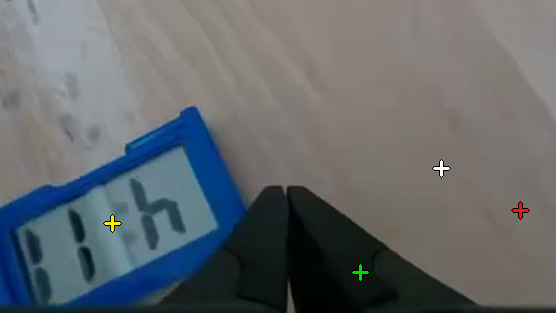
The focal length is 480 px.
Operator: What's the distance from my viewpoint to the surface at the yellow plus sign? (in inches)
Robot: The surface at the yellow plus sign sits about 4.5 inches away.
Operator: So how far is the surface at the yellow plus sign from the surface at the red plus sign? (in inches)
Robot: It comes to 3.8 inches.
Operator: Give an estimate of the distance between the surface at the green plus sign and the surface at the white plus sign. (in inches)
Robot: Roughly 2.4 inches in a straight line.
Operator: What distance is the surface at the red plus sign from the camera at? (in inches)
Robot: 4.7 inches from the camera.
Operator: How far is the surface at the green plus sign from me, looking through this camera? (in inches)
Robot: Roughly 2.7 inches.
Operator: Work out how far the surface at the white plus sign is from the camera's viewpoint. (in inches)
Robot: I'd say 4.8 inches.
